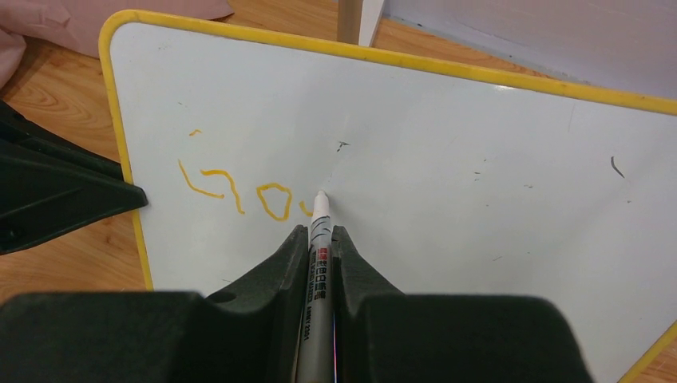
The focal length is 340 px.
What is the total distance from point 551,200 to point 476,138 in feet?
0.18

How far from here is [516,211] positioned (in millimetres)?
186

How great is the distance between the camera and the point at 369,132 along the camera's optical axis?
179 mm

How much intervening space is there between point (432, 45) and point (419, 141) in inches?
14.80

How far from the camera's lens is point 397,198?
0.19 m

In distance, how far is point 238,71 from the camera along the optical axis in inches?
6.91

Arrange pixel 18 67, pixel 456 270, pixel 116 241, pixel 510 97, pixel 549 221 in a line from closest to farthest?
pixel 510 97
pixel 549 221
pixel 456 270
pixel 116 241
pixel 18 67

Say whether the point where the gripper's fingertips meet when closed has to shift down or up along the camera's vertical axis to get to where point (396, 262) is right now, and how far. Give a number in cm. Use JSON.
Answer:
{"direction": "down", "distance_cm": 2.7}

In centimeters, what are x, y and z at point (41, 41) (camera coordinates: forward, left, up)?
(47.5, 41.2, 20.8)

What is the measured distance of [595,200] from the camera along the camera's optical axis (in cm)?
17.6

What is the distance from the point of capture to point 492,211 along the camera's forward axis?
18.8cm

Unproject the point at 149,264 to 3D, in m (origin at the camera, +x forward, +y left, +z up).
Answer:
(0.251, 0.137, -0.055)

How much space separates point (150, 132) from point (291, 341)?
0.542 ft

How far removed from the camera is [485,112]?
165mm

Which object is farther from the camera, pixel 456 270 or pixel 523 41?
pixel 523 41

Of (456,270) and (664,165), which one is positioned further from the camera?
(456,270)

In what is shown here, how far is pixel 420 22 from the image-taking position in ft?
1.70

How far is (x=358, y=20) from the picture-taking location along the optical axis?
33.9cm

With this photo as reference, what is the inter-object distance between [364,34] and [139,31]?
0.35 metres

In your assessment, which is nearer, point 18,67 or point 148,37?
point 148,37

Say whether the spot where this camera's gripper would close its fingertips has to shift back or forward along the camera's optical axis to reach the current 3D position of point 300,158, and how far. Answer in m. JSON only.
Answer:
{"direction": "forward", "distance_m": 0.043}

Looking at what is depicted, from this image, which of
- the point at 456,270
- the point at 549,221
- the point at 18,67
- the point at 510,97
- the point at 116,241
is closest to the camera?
the point at 510,97

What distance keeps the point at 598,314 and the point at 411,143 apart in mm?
161

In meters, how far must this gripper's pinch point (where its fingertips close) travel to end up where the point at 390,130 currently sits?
0.07

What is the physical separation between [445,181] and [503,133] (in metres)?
0.04

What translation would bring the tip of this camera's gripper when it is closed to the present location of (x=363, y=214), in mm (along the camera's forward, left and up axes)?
(54, -22, 5)

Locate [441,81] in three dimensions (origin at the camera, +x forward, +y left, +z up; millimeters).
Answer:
(162, -50, 51)
